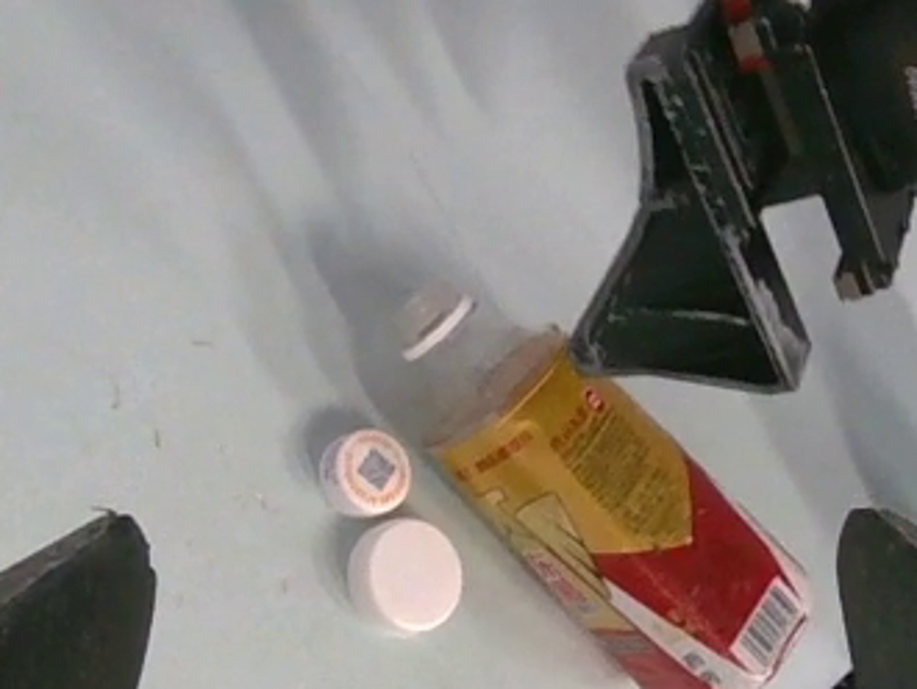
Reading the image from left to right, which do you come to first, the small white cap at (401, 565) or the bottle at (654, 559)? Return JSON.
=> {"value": "the small white cap"}
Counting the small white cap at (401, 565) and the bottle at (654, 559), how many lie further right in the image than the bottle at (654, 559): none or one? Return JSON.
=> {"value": "none"}
